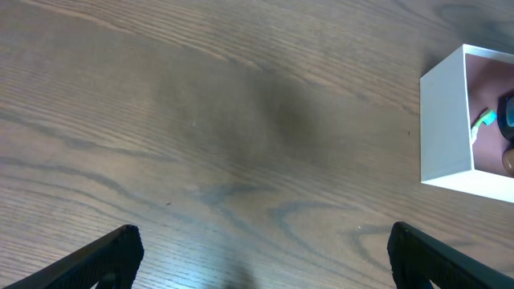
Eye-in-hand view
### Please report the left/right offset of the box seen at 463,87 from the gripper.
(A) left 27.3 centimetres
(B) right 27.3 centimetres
B

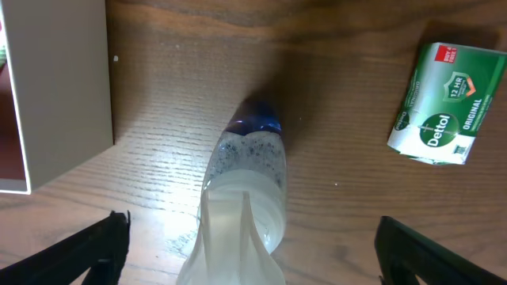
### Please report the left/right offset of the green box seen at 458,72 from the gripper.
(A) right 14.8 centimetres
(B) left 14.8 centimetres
A

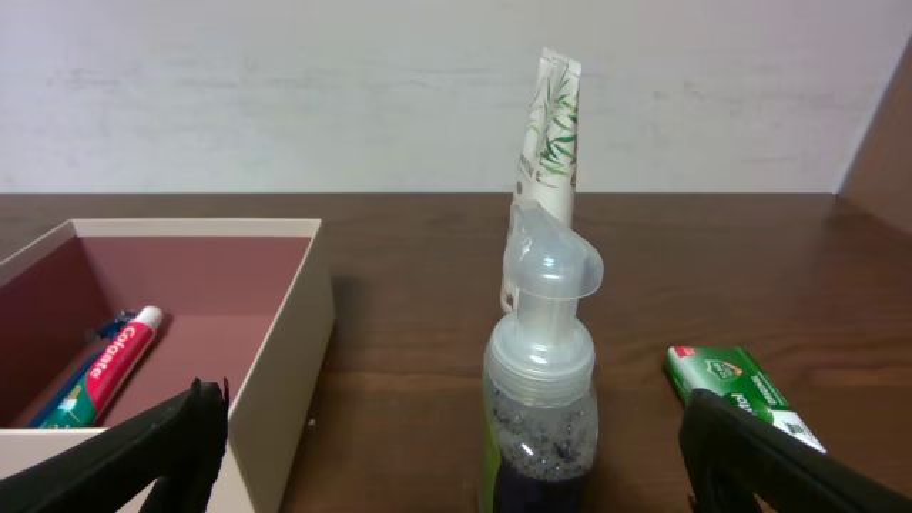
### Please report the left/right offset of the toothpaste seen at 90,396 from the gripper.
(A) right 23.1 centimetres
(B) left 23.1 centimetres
B

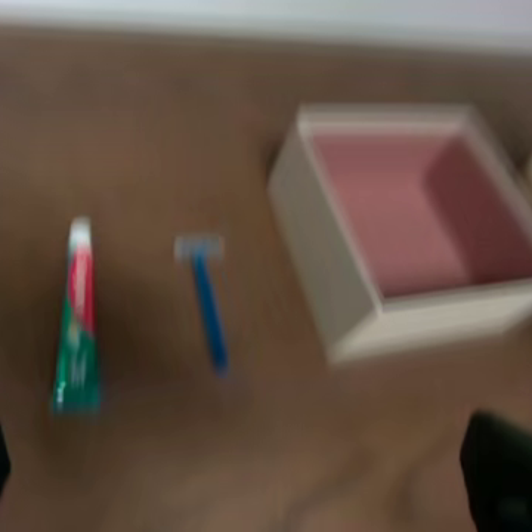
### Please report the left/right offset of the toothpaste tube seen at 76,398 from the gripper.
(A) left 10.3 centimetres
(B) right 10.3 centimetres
A

